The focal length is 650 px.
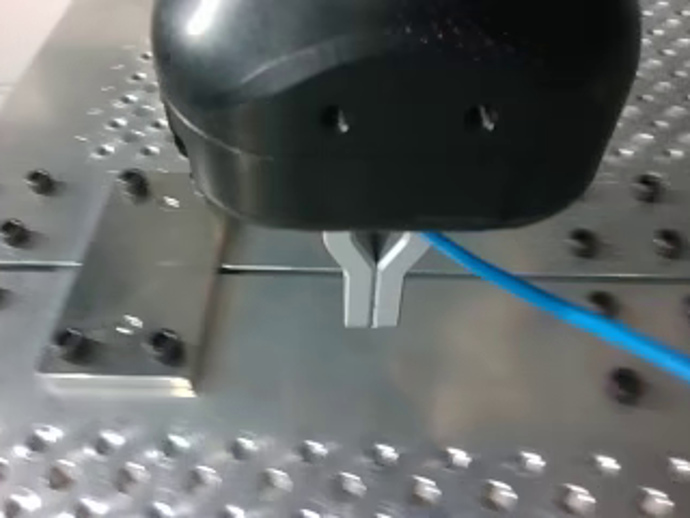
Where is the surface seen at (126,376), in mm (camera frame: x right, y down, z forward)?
(-67, 36, 197)

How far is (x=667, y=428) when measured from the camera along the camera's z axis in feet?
0.619

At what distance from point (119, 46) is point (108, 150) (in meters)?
0.091

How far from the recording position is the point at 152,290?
22.3 centimetres

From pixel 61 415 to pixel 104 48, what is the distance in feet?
0.746

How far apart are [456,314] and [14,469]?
14.2cm

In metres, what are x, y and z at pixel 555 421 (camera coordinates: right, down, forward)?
(0.061, 0.047, 0.191)

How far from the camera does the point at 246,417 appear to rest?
0.193m

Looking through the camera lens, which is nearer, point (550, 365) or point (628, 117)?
point (550, 365)

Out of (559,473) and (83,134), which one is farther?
(83,134)

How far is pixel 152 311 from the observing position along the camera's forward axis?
216mm

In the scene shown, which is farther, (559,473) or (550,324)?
(550,324)

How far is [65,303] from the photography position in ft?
0.720

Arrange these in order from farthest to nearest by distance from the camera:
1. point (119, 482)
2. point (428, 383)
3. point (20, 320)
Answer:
1. point (20, 320)
2. point (428, 383)
3. point (119, 482)

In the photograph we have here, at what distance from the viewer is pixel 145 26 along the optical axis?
1.203ft

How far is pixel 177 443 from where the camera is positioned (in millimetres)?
187

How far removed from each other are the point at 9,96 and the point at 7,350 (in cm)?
16.4

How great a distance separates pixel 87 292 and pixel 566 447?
6.33 inches

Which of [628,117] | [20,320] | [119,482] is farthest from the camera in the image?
[628,117]

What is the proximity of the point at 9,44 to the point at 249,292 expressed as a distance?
60.06 inches

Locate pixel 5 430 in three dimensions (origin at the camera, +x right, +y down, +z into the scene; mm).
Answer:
(-101, 51, 191)

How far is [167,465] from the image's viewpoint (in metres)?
0.182

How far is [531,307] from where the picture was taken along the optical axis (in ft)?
0.723
